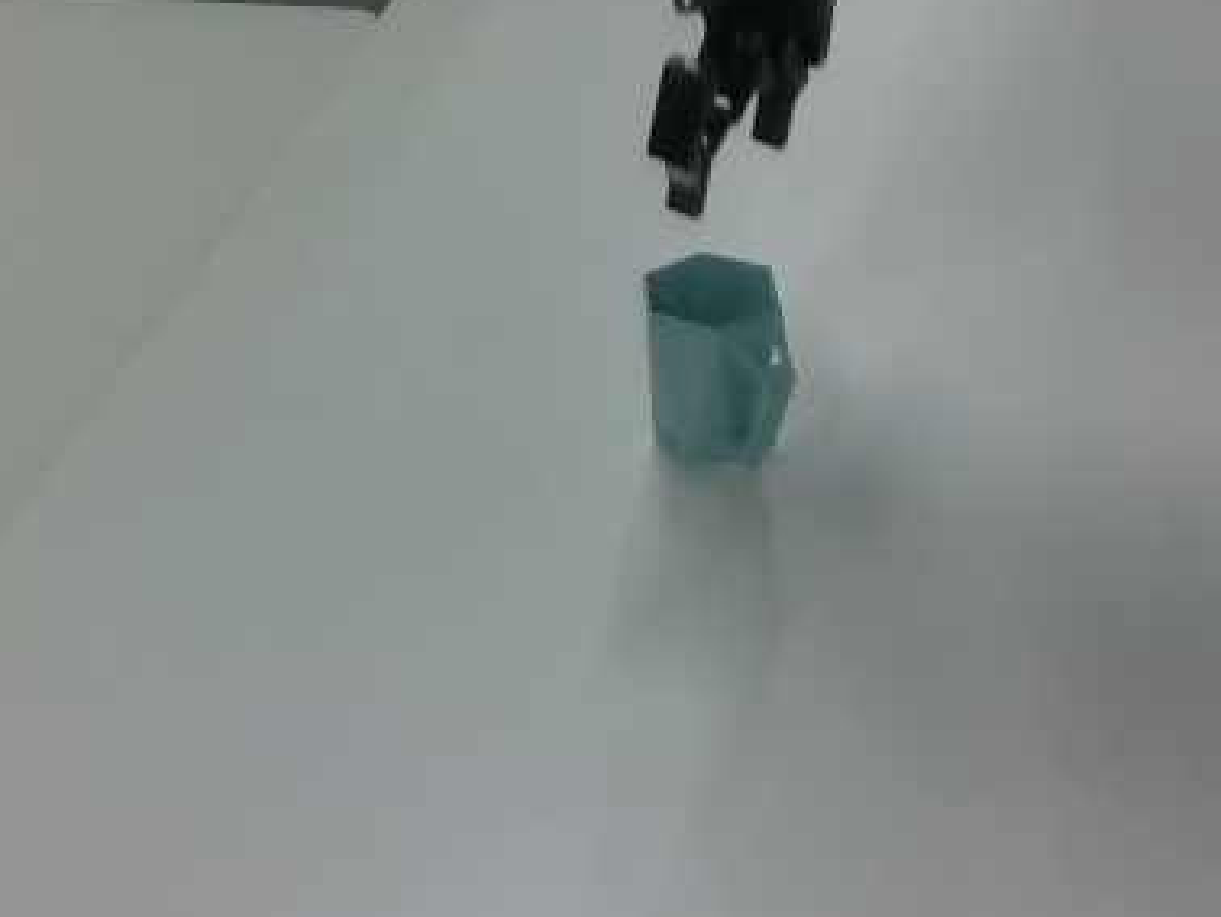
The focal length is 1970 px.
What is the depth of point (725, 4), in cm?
102.9
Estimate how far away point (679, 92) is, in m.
1.04
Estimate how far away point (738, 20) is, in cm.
103.1
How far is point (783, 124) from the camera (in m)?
1.15
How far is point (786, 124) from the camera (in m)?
1.14
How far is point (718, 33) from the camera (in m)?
1.04
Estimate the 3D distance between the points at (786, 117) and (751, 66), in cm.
9.4
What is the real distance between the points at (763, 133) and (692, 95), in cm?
14.1
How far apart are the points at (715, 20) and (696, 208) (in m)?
0.11
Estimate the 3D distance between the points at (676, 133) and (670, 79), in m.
0.04
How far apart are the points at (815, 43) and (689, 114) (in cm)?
13.3
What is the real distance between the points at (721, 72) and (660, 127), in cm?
4.3
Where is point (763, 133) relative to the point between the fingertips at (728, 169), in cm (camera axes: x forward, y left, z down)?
2.5, -2.6, -2.4
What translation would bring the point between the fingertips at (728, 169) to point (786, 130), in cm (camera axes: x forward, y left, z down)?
1.3, -3.6, -2.4
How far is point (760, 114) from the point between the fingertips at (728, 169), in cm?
4.6
